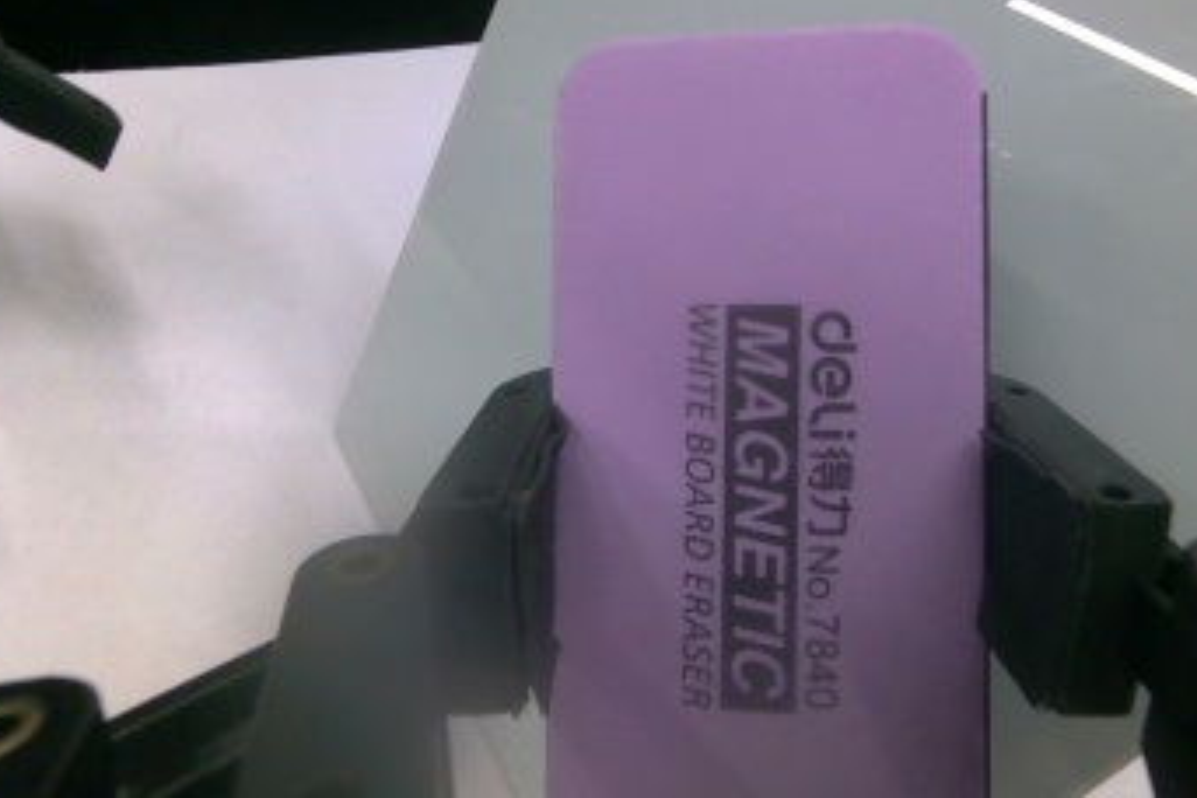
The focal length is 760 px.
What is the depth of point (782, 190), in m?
0.087
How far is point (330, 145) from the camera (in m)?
0.400
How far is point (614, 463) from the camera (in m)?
0.090
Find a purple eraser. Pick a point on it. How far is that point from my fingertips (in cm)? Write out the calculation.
Where the fingertips would meet: at (748, 421), depth ≈ 11.2 cm
Purple eraser: at (768, 155), depth ≈ 8.8 cm
Ahead = object depth − fingertip depth = 8.8 − 11.2 = -2.4 cm
Right of the fingertips ≈ 0.0 cm
Down from the fingertips ≈ -3.2 cm
Distance = √(ahead² + right² + down²) = √((-2.4)² + 0.0² + (-3.2)²) = 4.0 cm
